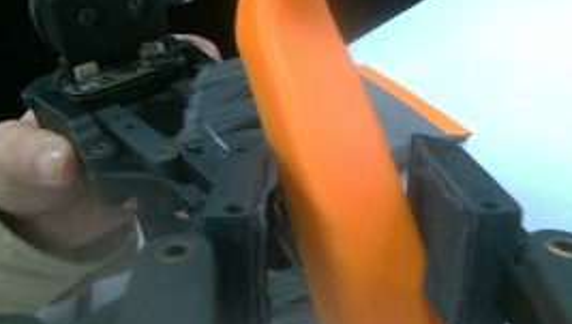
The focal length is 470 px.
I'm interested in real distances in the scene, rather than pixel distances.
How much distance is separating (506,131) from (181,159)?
9.69 inches

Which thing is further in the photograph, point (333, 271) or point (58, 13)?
point (58, 13)

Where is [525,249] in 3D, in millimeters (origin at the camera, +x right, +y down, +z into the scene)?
(35, 13, 67)

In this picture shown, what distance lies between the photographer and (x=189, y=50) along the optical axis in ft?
0.682

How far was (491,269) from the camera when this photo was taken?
0.226 feet

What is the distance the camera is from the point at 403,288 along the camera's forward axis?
81 mm

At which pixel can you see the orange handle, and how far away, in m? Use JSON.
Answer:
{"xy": [328, 136], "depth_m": 0.085}

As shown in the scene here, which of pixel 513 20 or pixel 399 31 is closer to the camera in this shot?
pixel 513 20

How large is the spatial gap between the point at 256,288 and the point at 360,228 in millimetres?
21

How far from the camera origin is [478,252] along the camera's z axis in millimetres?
68

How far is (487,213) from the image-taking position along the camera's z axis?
6.7 cm

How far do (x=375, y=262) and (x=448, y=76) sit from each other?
35.3cm

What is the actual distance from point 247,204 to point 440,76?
367mm

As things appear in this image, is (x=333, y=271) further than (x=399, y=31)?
No

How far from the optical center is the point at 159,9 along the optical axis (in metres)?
0.199

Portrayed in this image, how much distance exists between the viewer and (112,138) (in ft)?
0.548

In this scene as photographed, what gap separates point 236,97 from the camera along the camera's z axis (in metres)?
0.169

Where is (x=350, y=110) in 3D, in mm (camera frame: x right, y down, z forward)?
(12, -10, 87)
